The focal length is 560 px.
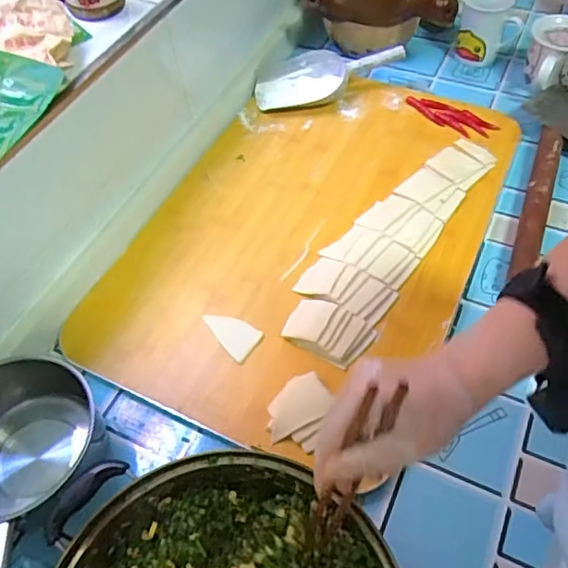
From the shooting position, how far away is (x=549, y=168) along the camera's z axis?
2.307 ft

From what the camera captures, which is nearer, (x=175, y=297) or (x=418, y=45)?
(x=175, y=297)

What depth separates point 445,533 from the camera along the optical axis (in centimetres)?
50.1

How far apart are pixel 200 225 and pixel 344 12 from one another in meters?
0.407

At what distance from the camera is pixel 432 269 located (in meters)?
0.648

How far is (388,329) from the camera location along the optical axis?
0.604 m

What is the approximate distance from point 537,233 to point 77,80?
532 millimetres

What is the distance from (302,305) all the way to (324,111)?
340mm

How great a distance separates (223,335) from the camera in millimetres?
616

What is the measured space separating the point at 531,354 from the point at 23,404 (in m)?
0.478

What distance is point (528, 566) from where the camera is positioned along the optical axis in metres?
0.480

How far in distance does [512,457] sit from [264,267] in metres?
0.333

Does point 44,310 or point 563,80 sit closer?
point 44,310

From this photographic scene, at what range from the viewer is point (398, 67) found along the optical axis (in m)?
0.874

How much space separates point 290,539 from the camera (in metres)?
0.455

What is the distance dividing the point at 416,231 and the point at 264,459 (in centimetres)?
33.7

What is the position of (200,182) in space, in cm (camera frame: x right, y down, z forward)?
(-10.8, -13.1, 72.8)

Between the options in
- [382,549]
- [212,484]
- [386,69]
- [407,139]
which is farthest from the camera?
[386,69]

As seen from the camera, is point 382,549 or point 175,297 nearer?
point 382,549

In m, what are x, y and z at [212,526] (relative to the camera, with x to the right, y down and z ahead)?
(-0.062, 0.210, 0.491)

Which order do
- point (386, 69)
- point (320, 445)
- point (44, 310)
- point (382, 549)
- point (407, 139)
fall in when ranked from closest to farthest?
point (320, 445), point (382, 549), point (44, 310), point (407, 139), point (386, 69)

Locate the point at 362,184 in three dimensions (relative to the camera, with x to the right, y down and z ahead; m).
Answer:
(0.105, -0.134, 0.750)

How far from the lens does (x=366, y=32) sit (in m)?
0.861
